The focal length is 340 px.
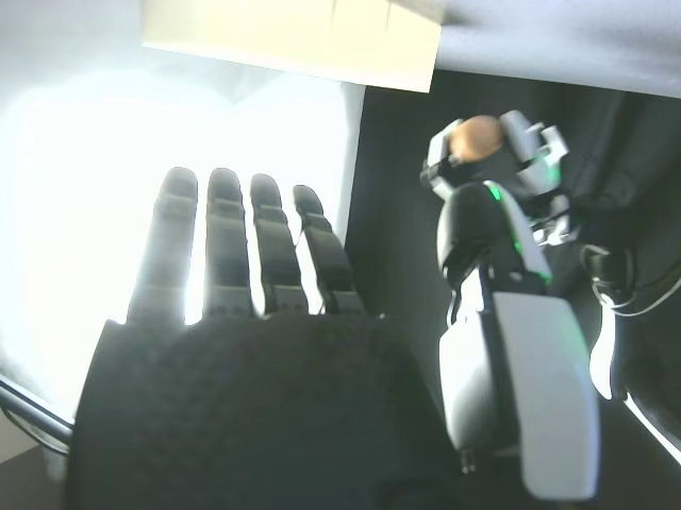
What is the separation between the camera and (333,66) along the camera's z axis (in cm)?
25.4

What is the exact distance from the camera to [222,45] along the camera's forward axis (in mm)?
214

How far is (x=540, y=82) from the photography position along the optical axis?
0.686 metres

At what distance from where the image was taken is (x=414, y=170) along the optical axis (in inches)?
31.36
